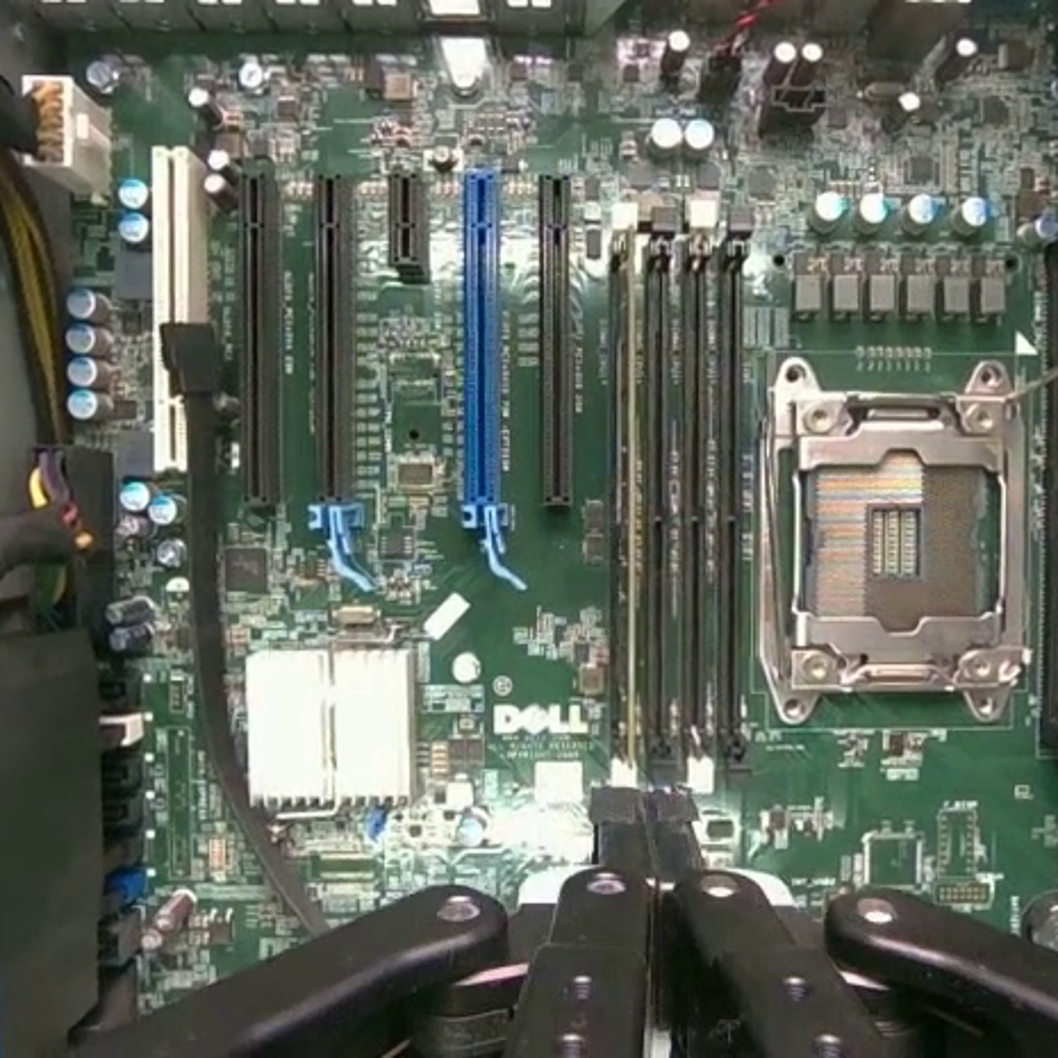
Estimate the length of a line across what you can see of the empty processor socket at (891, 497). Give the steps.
True size ≈ 8.4 cm
Edge pixels: (890, 393), (893, 691)
Size in the image = √((893 − 890)² + (691 − 393)²) = 298 px
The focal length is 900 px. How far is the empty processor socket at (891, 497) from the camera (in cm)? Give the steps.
Depth = focal length × true size / size in the image = 900 × 8.4 / 298 = 25.4 cm
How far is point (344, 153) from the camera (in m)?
0.250
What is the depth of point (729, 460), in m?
0.253
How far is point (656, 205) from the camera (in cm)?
23.3
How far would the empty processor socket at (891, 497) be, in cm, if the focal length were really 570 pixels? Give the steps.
Depth = focal length × true size / size in the image = 570 × 8.4 / 298 = 16.1 cm
